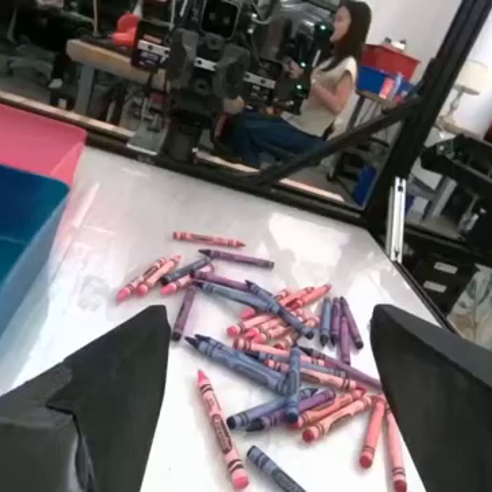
(1) Please report the up or down distance, in the wrist camera image, between the gripper's pointing line and the blue crayon near (269, 377). Reply in plain English.
Solution: Just 15.9 centimetres down.
(2) Advance the TCP 40 centimetres along its approach direction: would it remain short of the pink crayon near (126, 291)?
Solution: no
(3) I'm aiming for the pink crayon near (126, 291): left or right from here? Reply in plain English.
Solution: Left, judging by the image.
(4) How much does the wrist need to advance for the fingertips to be even with the blue crayon near (269, 377)? Reply in plain English.
Solution: It's 20.0 centimetres.
